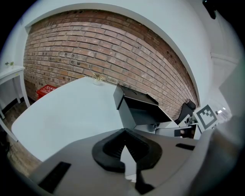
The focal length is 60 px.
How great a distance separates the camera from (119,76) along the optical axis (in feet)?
1.755

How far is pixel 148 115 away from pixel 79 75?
664 mm

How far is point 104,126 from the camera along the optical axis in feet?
0.511

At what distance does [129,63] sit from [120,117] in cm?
49.5

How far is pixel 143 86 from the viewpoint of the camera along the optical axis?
62.2 centimetres

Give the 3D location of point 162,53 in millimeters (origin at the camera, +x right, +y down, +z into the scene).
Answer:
(427, -500, 466)

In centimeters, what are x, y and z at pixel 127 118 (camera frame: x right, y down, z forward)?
(1.2, 5.9, 16.9)

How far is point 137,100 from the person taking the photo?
0.247 m

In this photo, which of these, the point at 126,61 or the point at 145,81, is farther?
the point at 145,81

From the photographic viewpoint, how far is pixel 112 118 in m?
0.194

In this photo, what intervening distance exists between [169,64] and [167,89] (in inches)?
13.52

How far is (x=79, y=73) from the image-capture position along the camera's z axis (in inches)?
17.68

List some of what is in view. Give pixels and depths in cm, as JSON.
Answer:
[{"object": "box", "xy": [132, 98], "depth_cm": 23.8}]

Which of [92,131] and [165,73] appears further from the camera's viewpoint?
[165,73]

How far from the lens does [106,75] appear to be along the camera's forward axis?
1.670 feet

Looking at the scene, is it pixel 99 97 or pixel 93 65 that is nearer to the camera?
pixel 99 97

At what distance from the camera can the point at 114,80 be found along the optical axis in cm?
54.5

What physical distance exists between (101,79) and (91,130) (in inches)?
12.69
